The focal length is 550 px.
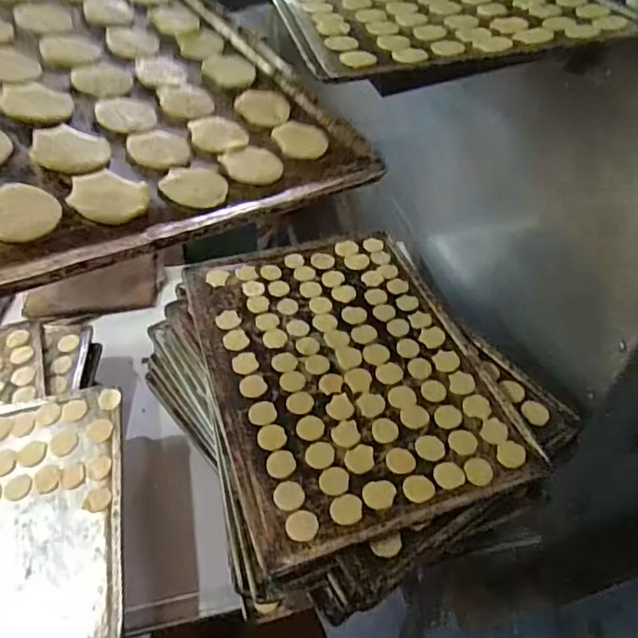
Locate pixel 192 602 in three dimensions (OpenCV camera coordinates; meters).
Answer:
(-0.150, 0.338, 0.680)

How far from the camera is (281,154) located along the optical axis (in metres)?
0.305

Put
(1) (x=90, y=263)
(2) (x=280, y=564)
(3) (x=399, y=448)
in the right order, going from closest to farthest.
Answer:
(1) (x=90, y=263) → (2) (x=280, y=564) → (3) (x=399, y=448)

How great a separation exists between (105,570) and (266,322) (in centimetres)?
33.9

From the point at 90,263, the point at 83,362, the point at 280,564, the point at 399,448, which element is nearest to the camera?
the point at 90,263

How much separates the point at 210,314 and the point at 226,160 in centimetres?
48.3

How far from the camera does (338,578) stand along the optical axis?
1.767ft

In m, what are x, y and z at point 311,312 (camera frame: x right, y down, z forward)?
(-0.010, -0.010, 0.770)

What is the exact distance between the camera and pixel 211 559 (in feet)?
2.374

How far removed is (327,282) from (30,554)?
1.601 feet

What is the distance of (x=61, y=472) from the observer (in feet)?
2.186

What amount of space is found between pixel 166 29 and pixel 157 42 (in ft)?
0.065

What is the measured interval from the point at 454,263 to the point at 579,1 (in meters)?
0.531

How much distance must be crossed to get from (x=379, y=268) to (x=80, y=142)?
0.607 m

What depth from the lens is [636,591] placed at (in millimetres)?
1343

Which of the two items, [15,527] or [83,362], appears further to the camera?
[83,362]

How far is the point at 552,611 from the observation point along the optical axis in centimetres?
136.8

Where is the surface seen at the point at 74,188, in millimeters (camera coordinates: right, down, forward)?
(-105, -56, 238)

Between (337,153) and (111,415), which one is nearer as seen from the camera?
(337,153)

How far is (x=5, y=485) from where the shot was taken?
0.662 m

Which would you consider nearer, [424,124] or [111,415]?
[111,415]

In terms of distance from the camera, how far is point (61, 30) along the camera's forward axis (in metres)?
0.322

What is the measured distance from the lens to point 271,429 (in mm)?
637
